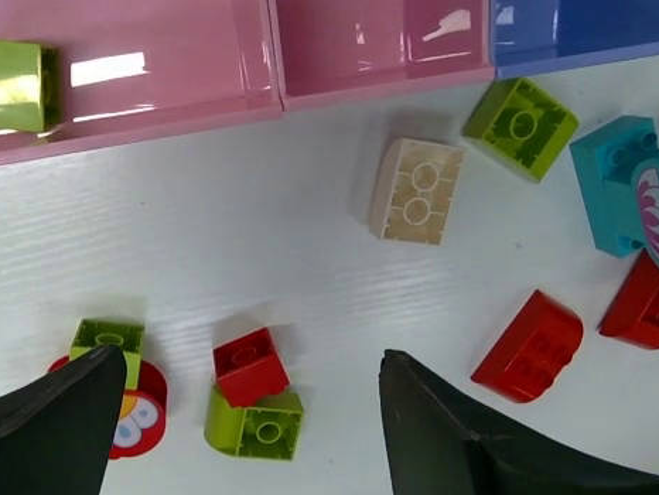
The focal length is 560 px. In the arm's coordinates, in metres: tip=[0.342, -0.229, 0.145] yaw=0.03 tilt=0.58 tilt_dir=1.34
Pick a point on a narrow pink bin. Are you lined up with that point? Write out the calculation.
Narrow pink bin: at (369, 24)
Going straight down, the gripper lands at: (212, 246)
Gap right in the picture ≈ 0.072 m
Gap up in the picture ≈ 0.100 m
Picture right, in the arm's axes = (cos(yaw), sin(yaw)) = (cos(0.03), sin(0.03)) = (1.000, 0.030)
Picture up, in the arm's axes = (-sin(yaw), cos(yaw)) = (-0.030, 1.000)
Move = gap right × picture right + gap up × picture up = 0.072 × (1.000, 0.030) + 0.100 × (-0.030, 1.000) = (0.069, 0.102) m
New position = tip + move = (0.342, -0.229) + (0.069, 0.102) = (0.411, -0.127) m
Distance to move = √(0.069² + 0.102²) = 0.123 m
Lined up (within 0.02 m)? 0.123 ≥ 0.02, so no
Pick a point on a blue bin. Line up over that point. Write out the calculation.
Blue bin: at (567, 10)
Going straight down, the gripper lands at: (212, 246)
Gap right in the picture ≈ 0.162 m
Gap up in the picture ≈ 0.107 m
Picture right, in the arm's axes = (cos(yaw), sin(yaw)) = (cos(0.03), sin(0.03)) = (1.000, 0.030)
Picture up, in the arm's axes = (-sin(yaw), cos(yaw)) = (-0.030, 1.000)
Move = gap right × picture right + gap up × picture up = 0.162 × (1.000, 0.030) + 0.107 × (-0.030, 1.000) = (0.159, 0.112) m
New position = tip + move = (0.342, -0.229) + (0.159, 0.112) = (0.501, -0.117) m
Distance to move = √(0.159² + 0.112²) = 0.194 m
Lined up before moving (within 0.02 m)? 0.194 ≥ 0.02, so no
